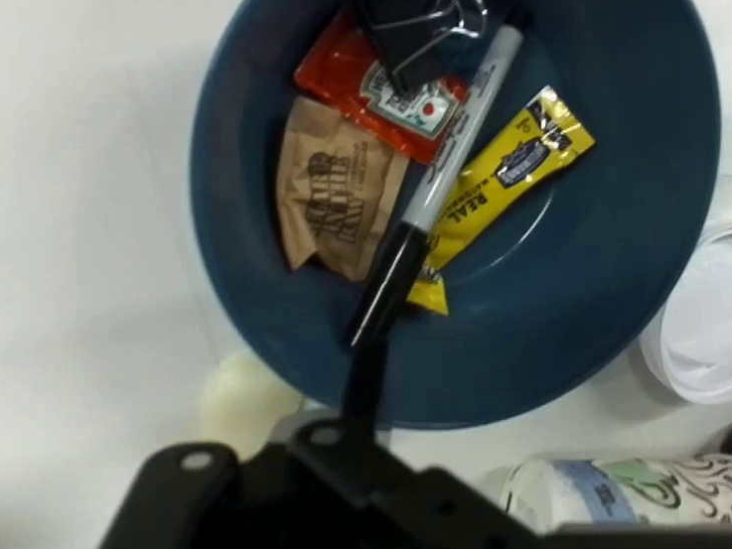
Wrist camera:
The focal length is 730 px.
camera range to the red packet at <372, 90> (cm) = 25.8
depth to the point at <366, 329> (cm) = 26.2
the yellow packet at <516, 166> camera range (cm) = 27.9
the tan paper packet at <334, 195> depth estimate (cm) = 26.6
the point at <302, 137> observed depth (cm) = 25.6
